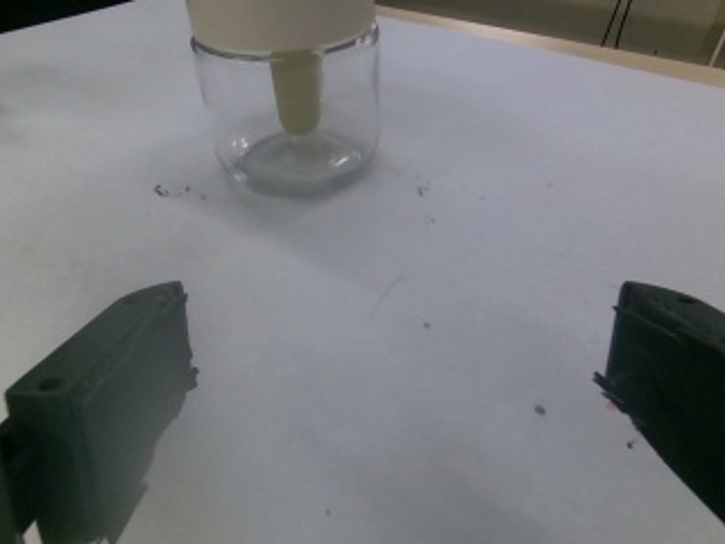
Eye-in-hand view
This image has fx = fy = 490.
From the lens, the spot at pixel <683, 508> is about 13 centimeters away.
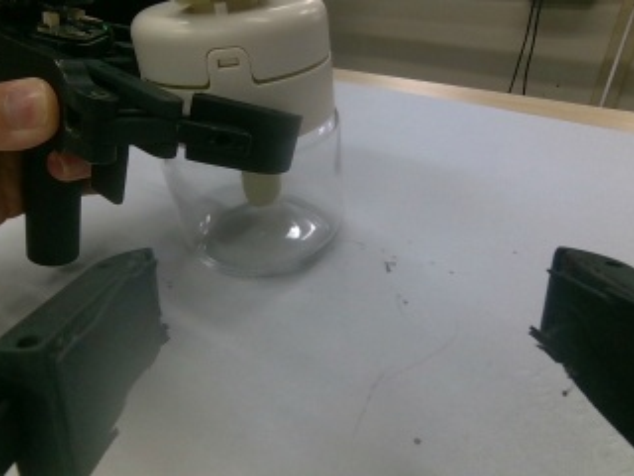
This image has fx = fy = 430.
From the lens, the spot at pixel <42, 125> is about 13 centimeters away.
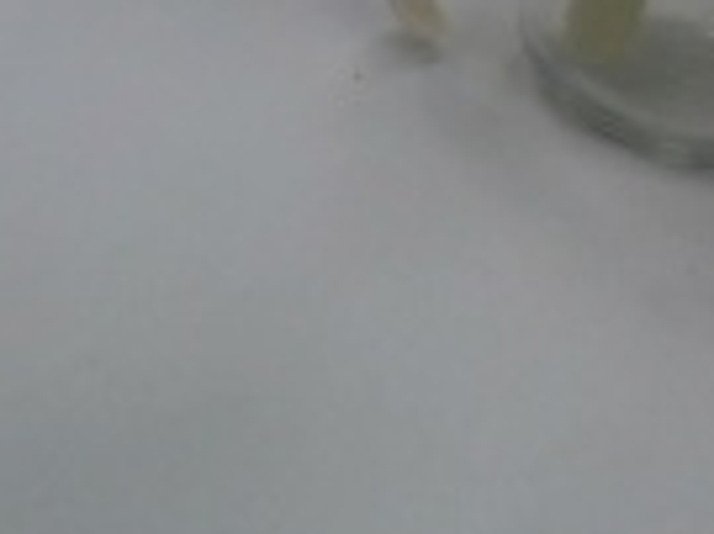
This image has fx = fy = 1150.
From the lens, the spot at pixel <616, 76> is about 26 centimeters away.
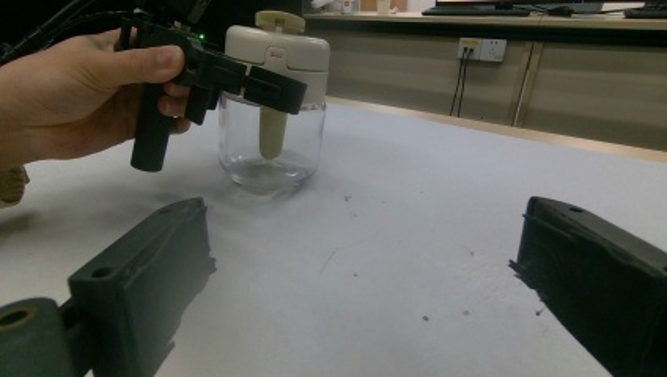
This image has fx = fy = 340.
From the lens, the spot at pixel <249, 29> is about 23 centimeters away.
